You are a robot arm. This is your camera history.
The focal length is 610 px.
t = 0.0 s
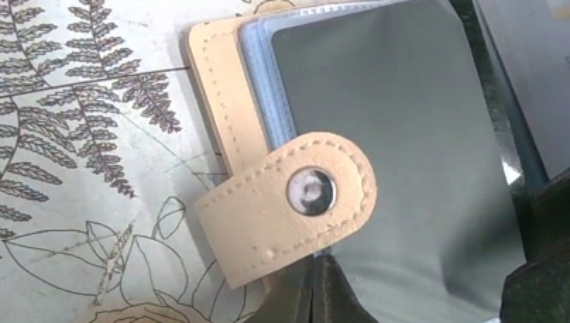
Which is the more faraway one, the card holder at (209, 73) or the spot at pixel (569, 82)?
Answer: spot at pixel (569, 82)
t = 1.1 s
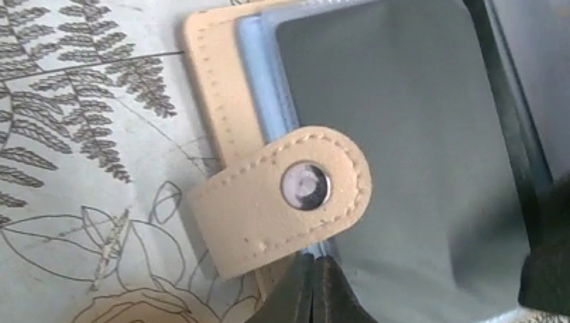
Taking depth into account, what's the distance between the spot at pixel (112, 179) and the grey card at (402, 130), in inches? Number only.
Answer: 2.9
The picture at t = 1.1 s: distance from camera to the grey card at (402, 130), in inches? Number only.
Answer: 6.3
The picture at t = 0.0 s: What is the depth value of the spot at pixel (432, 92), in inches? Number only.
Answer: 6.3
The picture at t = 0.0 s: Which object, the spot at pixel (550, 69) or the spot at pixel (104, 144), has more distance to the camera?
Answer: spot at pixel (550, 69)
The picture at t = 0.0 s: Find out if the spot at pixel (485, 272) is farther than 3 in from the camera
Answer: yes
